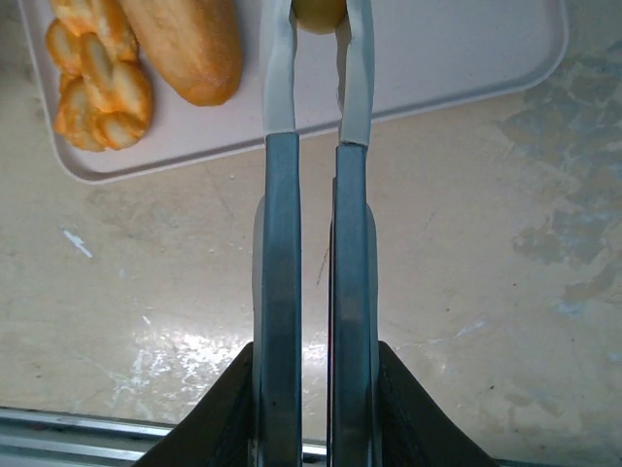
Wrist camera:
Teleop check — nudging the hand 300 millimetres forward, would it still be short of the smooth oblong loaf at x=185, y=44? no
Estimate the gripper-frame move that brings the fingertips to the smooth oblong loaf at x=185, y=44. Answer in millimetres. 86 millimetres to the left, 67 millimetres up, 202 millimetres forward
